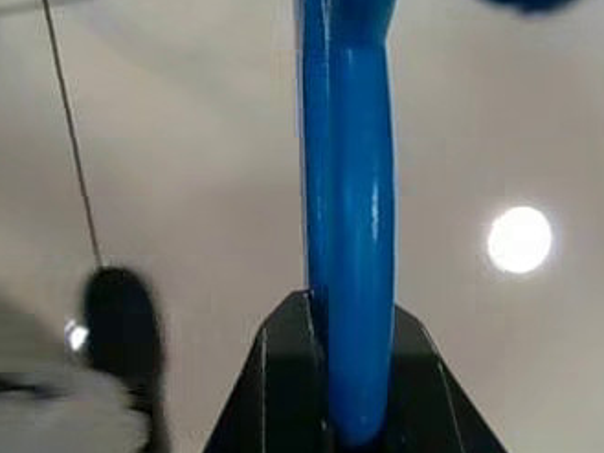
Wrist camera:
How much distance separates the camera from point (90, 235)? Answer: 25.8 in
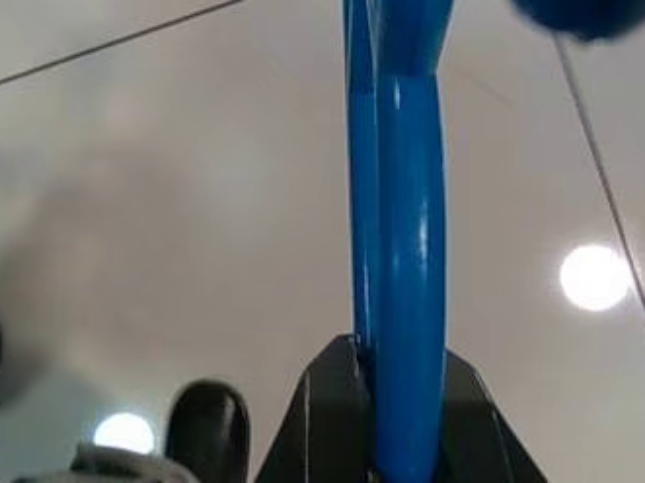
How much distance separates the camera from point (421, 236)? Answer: 2.7 in
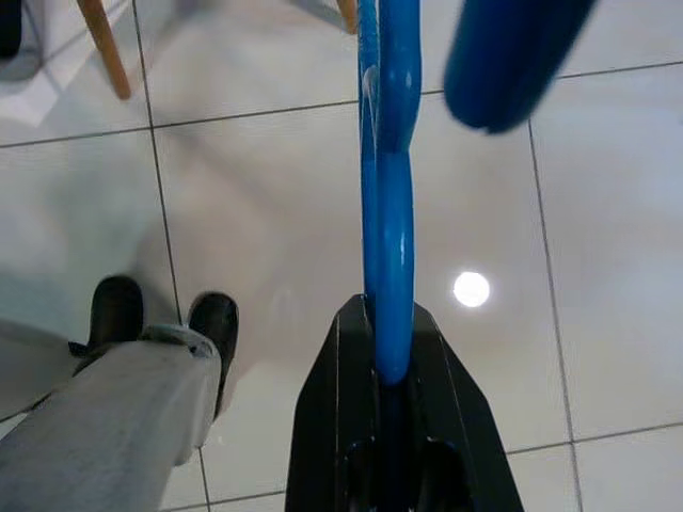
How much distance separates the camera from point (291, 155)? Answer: 25.3 in
